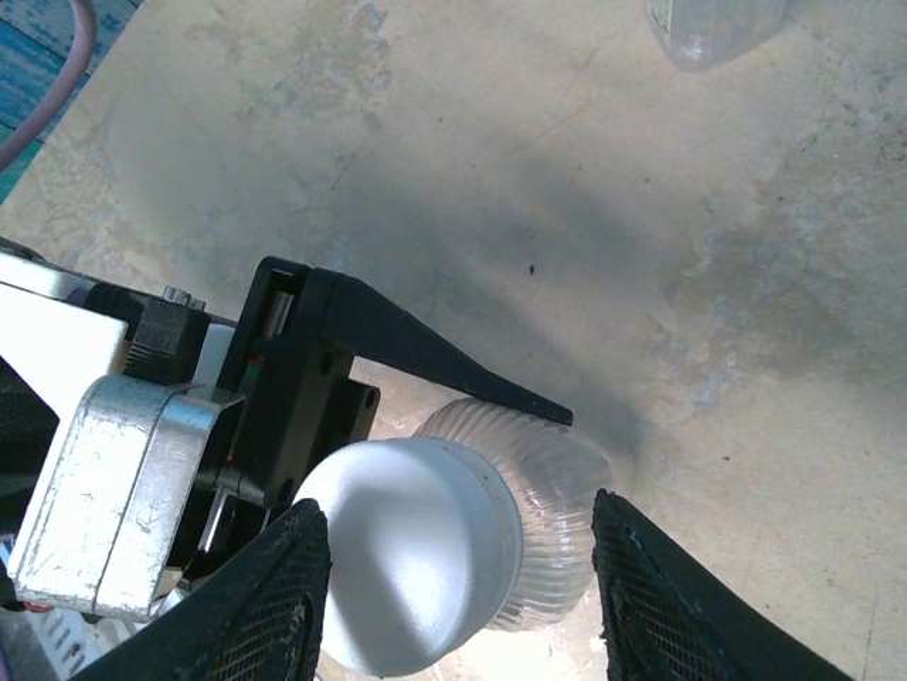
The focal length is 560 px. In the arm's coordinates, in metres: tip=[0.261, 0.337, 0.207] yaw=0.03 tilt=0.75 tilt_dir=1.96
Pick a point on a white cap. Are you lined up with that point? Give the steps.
White cap: pixel (404, 545)
Spot straight below the gripper: (462, 526)
Error right in the image ≈ -0.009 m
Error up in the image ≈ -0.003 m
Image right, in the arm's axes = (cos(yaw), sin(yaw)) = (cos(0.03), sin(0.03)) = (1.000, 0.030)
Image up, in the arm's axes = (-sin(yaw), cos(yaw)) = (-0.030, 1.000)
Move = error right × image right + error up × image up = -0.009 × (1.000, 0.030) + (-0.003) × (-0.030, 1.000) = (-0.009, -0.003) m
Target = tip + move = (0.261, 0.337) + (-0.009, -0.003) = (0.252, 0.334) m
Length of the move = √((-0.009)² + (-0.003)²) = 0.009 m
Lined up (within 0.02 m)? 0.009 < 0.02, so yes
